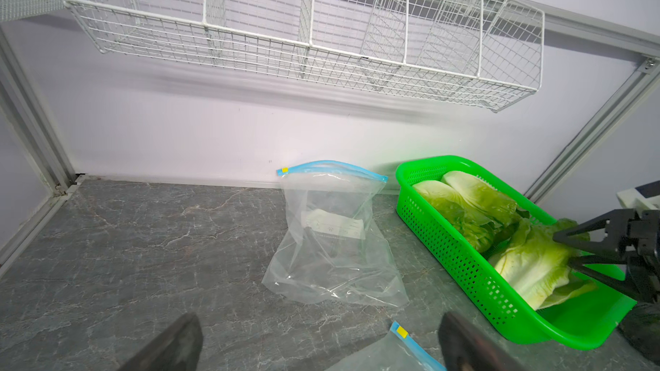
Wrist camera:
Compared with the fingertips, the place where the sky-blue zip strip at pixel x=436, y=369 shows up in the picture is lower.
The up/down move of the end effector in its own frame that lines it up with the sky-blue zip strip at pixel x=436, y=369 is 0.276 m down.
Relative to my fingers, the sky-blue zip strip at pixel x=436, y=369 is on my right.
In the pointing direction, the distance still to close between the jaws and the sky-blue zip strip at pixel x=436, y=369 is 0.135 m.
